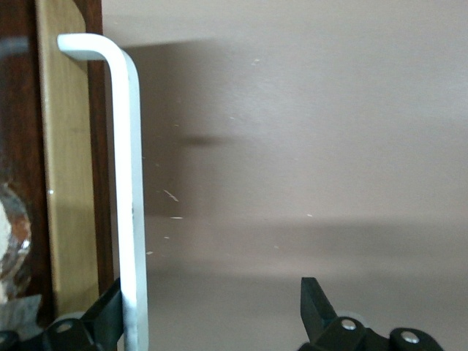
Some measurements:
[INFO] the white handle at 130,197 left or right of hand: Left
